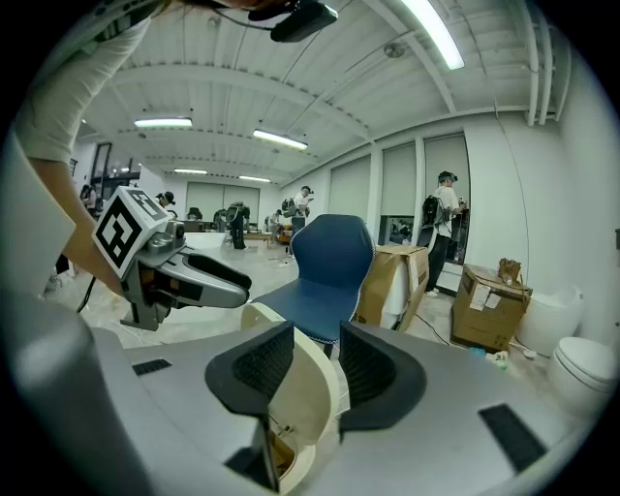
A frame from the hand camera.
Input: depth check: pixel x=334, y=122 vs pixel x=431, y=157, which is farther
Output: pixel x=334, y=122
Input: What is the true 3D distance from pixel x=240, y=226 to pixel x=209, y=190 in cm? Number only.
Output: 297
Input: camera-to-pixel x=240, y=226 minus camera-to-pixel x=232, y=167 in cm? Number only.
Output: -72
